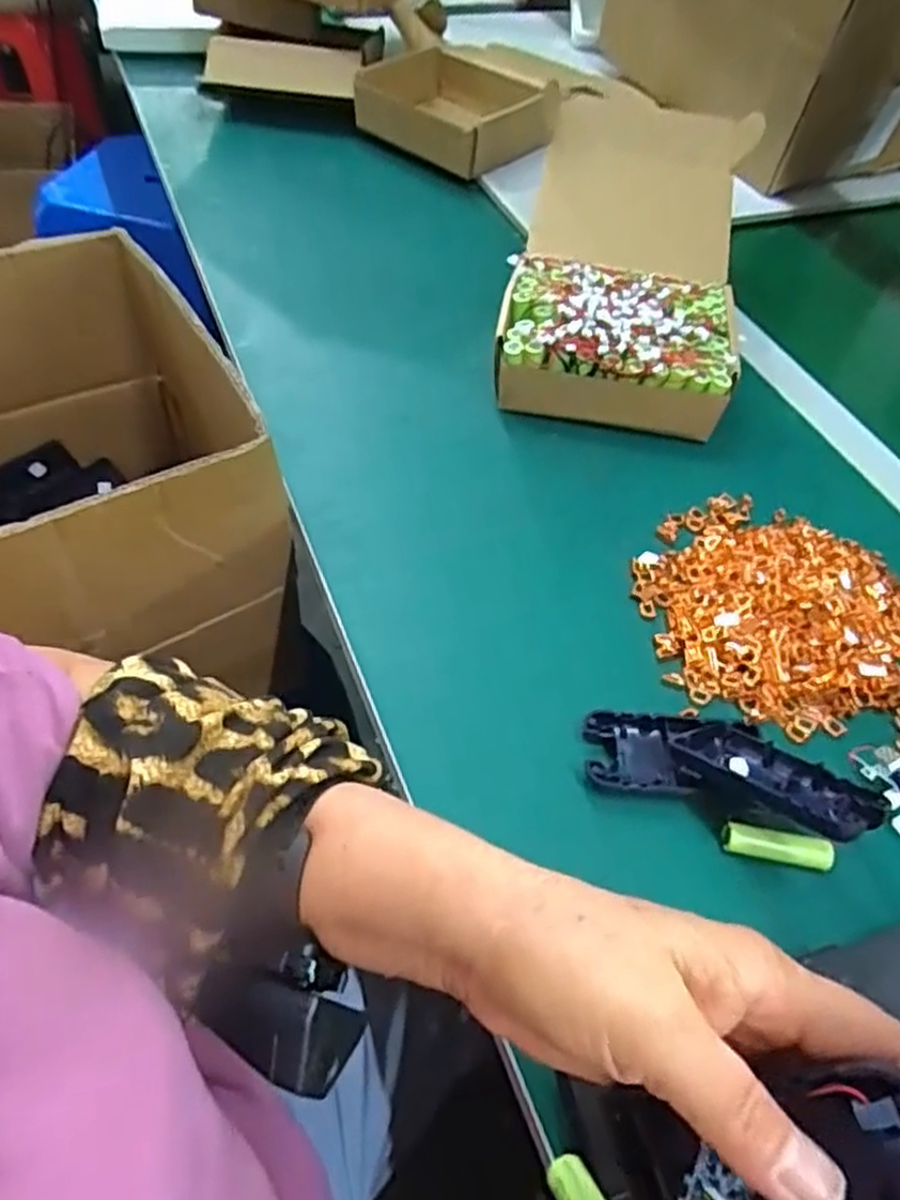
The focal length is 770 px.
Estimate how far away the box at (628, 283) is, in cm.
62.2
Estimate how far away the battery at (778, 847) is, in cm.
38.0
